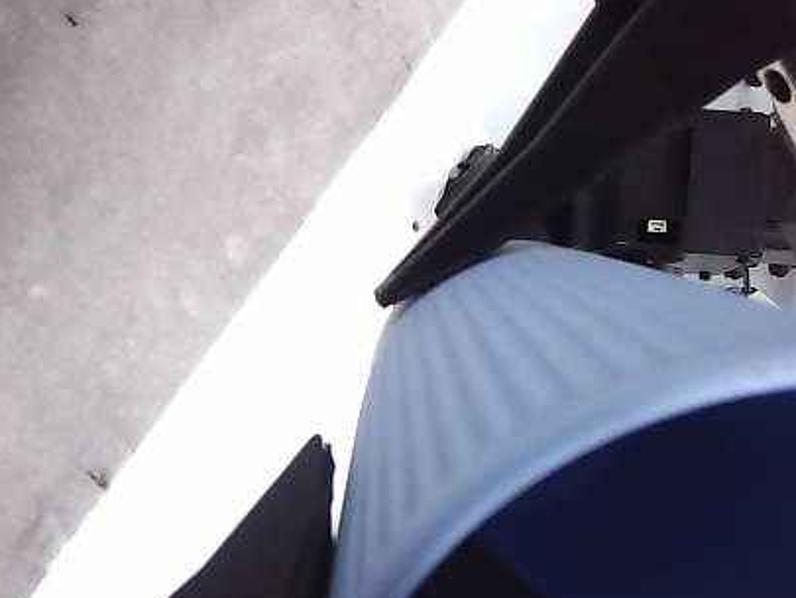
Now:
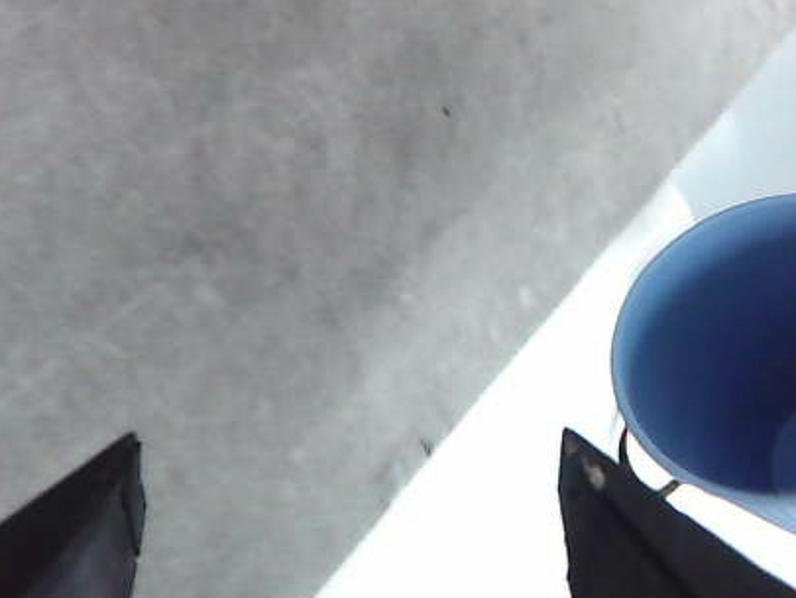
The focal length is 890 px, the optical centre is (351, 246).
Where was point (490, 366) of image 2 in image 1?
[191, 350]
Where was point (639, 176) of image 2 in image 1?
[386, 63]
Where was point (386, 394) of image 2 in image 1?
[23, 430]
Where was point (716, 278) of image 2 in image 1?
moved
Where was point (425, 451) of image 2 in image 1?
[100, 485]
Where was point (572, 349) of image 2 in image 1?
[313, 298]
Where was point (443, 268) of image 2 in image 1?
[97, 239]
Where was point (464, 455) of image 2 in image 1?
[164, 471]
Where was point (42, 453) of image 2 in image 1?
out of view
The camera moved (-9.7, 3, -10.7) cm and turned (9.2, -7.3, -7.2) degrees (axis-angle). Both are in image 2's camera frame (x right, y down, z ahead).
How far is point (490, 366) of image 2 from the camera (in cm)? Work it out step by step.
Match in image 1: (191, 350)
Lens distortion: small
Corrected for the turn = (191, 350) rotated by (-9.2, 7.3, 7.2) degrees = (282, 482)
Disparity in x = 282 - 490 = -208 px
Pixels from centre = 282 - 351 = -69 px
Depth = (focal length * move right - pixels from centre * move ahead) / disparity = (890 * (-9.7) - (-69) * (-10.7)) / (-208) = (-8633 - 738.3) / (-208) = -9371.3 / (-208) = 45.1 cm
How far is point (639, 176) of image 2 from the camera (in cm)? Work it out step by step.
Match in image 1: (386, 63)
Lens distortion: small
Corrected for the turn = (386, 63) rotated by (-9.2, 7.3, 7.2) degrees = (513, 220)
Disparity in x = 513 - 639 = -126 px
Pixels from centre = 513 - 351 = 162 px
Depth = (focal length * move right - pixels from centre * move ahead) / disparity = (890 * (-9.7) - 162 * (-10.7)) / (-126) = (-8633 - (-1733.4)) / (-126) = -6899.6 / (-126) = 54.8 cm
